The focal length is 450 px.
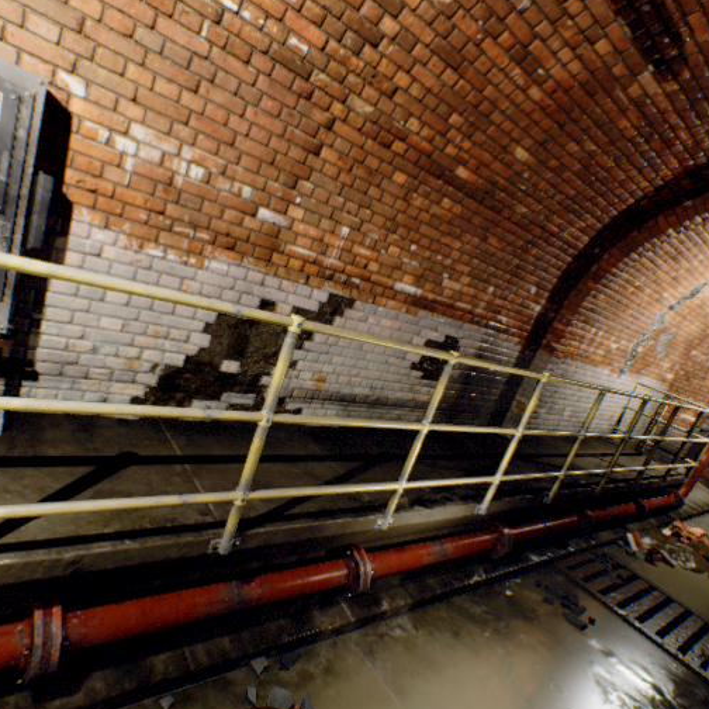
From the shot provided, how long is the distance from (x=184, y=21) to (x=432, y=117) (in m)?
1.86

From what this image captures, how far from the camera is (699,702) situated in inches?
161

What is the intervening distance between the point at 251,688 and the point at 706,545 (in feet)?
27.3

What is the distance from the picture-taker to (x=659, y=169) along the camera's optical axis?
4.82 meters

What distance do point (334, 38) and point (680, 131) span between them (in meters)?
3.34

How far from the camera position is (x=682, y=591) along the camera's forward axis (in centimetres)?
614

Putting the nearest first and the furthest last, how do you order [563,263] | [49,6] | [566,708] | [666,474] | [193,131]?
1. [49,6]
2. [193,131]
3. [566,708]
4. [563,263]
5. [666,474]

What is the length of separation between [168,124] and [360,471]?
2850 mm

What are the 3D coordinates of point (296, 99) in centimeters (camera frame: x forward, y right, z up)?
(300, -40, 168)

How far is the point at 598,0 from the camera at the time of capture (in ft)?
9.98

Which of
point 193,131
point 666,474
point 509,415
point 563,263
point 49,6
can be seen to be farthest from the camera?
point 666,474

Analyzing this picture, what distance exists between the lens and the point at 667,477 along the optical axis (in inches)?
304

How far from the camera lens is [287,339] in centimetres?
214

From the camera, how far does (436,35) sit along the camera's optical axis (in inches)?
120

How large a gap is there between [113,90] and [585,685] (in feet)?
17.8

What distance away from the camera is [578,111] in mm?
3913

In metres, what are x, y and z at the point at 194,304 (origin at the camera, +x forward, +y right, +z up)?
(1.79, -0.65, 0.20)

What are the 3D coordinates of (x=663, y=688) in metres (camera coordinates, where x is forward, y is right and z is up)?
(4.08, 2.68, -2.92)

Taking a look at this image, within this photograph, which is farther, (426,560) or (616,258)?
(616,258)

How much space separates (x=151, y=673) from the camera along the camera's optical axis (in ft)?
7.70

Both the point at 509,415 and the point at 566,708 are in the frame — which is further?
the point at 509,415

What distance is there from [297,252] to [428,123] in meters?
1.39

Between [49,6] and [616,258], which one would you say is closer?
[49,6]
